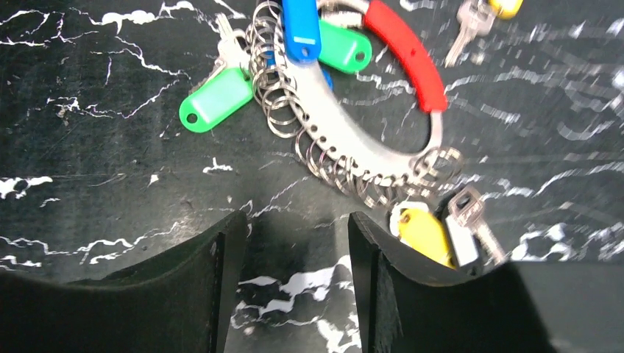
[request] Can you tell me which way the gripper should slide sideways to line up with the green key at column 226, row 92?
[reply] left
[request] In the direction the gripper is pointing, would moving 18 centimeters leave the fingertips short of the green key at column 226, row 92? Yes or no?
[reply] No.
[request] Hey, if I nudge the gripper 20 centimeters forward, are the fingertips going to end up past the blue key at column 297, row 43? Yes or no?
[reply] Yes.
